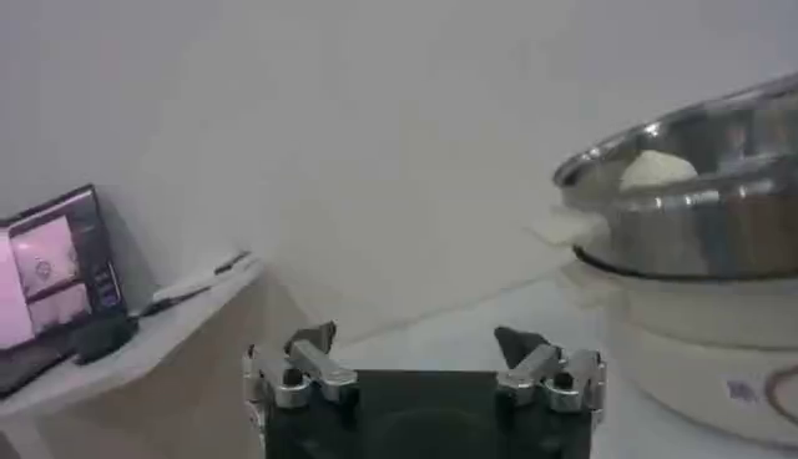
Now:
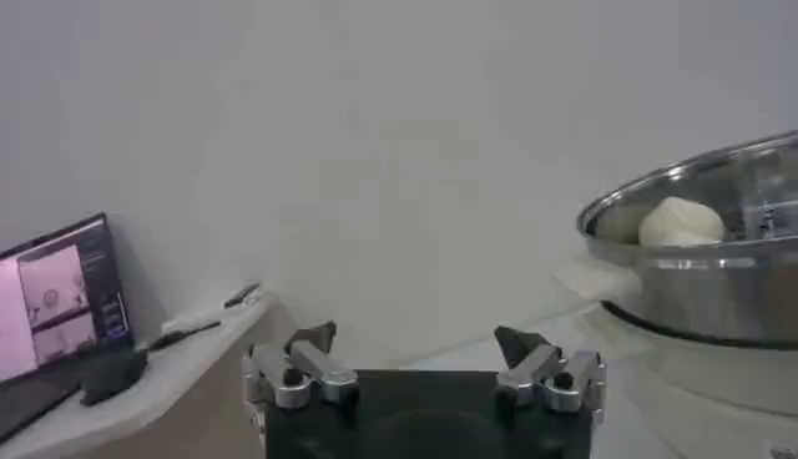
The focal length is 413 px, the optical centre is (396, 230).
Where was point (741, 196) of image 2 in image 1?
[716, 149]
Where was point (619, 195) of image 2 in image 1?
[597, 152]
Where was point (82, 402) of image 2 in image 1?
[75, 362]
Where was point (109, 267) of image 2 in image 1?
[99, 238]
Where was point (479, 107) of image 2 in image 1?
[464, 70]
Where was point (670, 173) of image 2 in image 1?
[647, 130]
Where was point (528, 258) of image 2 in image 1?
[514, 222]
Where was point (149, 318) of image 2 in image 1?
[140, 287]
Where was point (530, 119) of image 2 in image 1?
[515, 81]
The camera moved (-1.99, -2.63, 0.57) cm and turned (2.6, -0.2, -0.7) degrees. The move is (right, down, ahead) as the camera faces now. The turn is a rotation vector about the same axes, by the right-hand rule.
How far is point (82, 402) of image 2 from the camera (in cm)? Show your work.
Match in image 1: (75, 362)
Lens distortion: small
With the camera's turn undone = (75, 362) rotated by (-2.6, 0.2, 0.7) degrees = (71, 379)
Disparity in y = 379 - 402 = -23 px
Pixels from centre = 379 - 230 = 149 px
Depth = (focal length * move down - pixels from centre * move ahead) / disparity = (413 * (-2.63) - 149 * 0.57) / (-23) = (-1086.19 - 84.93) / (-23) = -1171.12 / (-23) = 50.9 cm
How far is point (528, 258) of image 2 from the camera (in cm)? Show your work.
Match in image 1: (514, 222)
Lens distortion: small
With the camera's turn undone = (514, 222) rotated by (-2.6, 0.2, 0.7) degrees = (516, 242)
Disparity in y = 242 - 258 = -16 px
Pixels from centre = 242 - 230 = 12 px
Depth = (focal length * move down - pixels from centre * move ahead) / disparity = (413 * (-2.63) - 12 * 0.57) / (-16) = (-1086.19 - 6.84) / (-16) = -1093.03 / (-16) = 68.3 cm
